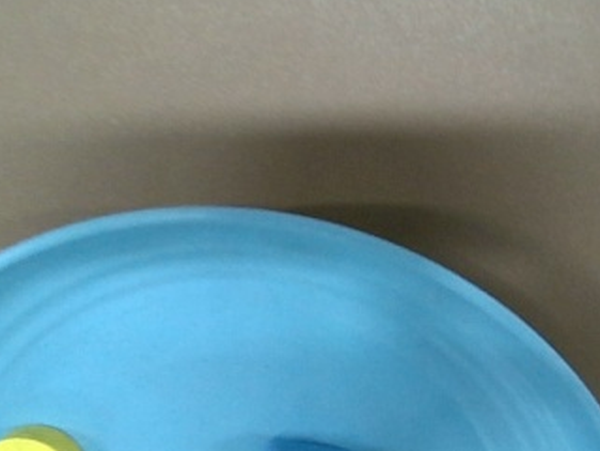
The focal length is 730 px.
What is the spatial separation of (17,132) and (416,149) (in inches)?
3.57

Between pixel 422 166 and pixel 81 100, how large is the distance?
7.7 centimetres

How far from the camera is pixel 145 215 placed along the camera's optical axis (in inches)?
5.73

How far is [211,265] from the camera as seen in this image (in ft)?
0.545

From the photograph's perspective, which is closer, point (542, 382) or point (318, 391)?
point (542, 382)

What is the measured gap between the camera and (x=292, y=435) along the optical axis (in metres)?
0.177

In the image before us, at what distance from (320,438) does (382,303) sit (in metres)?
0.040

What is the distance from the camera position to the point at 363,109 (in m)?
0.163

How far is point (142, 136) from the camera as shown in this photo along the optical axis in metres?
0.170

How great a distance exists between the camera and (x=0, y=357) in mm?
175

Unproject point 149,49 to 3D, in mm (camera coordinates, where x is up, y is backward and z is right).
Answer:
(38, -165, -32)

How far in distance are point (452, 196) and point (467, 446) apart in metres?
0.061

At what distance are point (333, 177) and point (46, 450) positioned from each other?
0.096 m

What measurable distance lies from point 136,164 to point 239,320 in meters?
0.043

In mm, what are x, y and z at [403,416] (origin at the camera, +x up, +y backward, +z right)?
(-46, -172, 25)

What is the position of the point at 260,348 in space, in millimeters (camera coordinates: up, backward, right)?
(-29, -172, -9)

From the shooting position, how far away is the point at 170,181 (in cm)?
17.1

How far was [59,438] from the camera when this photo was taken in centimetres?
18.0

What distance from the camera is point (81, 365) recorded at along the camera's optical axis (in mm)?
177
